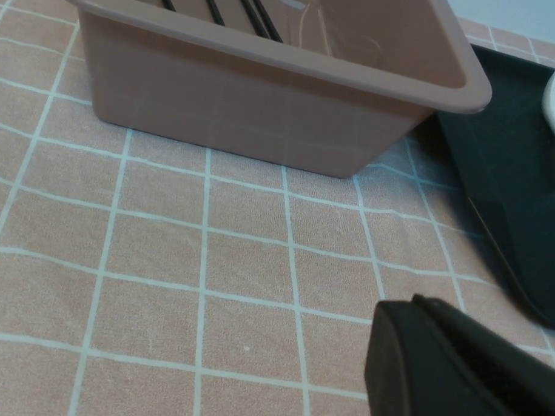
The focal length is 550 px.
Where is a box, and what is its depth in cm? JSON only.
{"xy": [244, 94], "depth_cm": 27.5}
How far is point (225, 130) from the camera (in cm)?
30.2
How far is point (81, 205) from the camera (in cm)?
26.8
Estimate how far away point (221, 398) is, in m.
0.221
